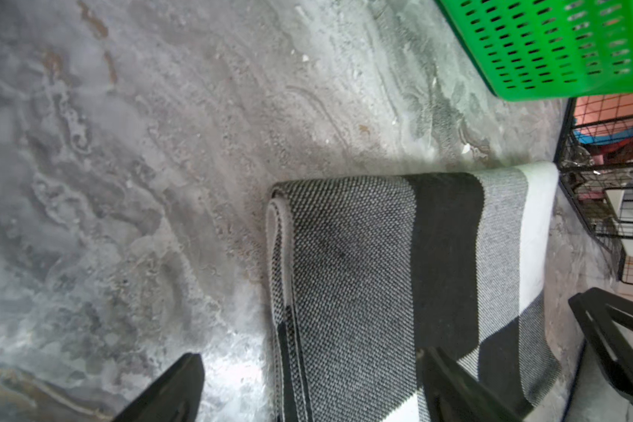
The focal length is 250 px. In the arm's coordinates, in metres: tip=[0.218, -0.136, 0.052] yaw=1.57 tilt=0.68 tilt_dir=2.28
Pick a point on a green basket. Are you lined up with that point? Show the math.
Green basket: pixel (554, 41)
Where the gripper would land if lowered vertically: (291, 336)
Error right in the image ~ 0.168 m
Error up in the image ~ 0.148 m
Image right, in the arm's axes = (cos(yaw), sin(yaw)) = (cos(1.57), sin(1.57)) = (0.001, 1.000)
Image up, in the arm's axes = (-sin(yaw), cos(yaw)) = (-1.000, 0.001)
Move = error right * image right + error up * image up = 0.168 * (0.001, 1.000) + 0.148 * (-1.000, 0.001) = (-0.148, 0.168) m
Goal = tip + move = (0.218, -0.136) + (-0.148, 0.168) = (0.070, 0.032) m
Length of the move = sqrt((-0.148)**2 + 0.168**2) = 0.224 m
Lined up (within 0.02 m)? 0.224 >= 0.02, so no
